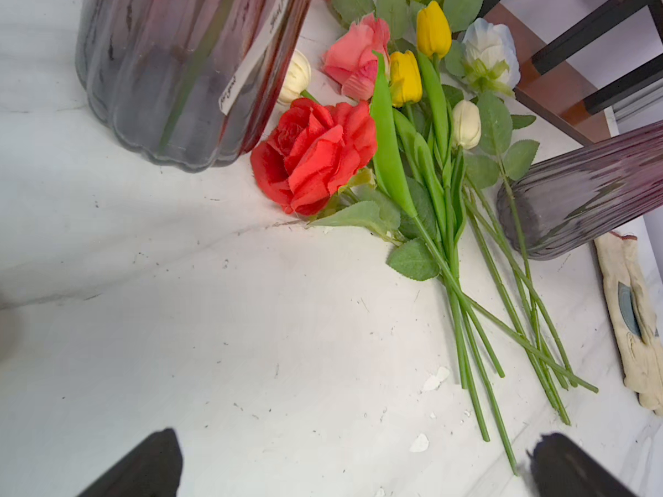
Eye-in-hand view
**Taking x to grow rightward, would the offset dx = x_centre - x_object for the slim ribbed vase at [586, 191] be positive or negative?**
negative

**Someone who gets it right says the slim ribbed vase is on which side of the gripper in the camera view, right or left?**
right

